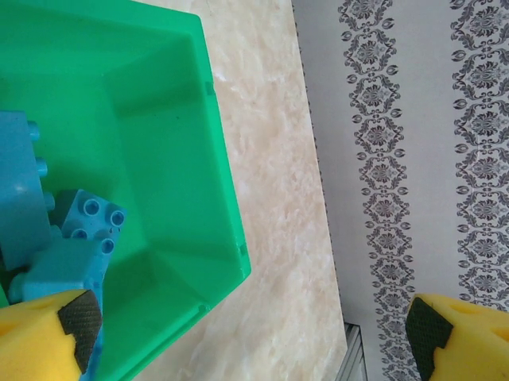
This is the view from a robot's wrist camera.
Estimate depth: the green container at <159, 119>. Roughly is fine.
Answer:
approximately 7 in
Calculate the gripper-frame translation, excluding approach, that aligns the gripper with the green container at <159, 119>. Roughly is fine.
Answer:
left by 2 in / up by 1 in
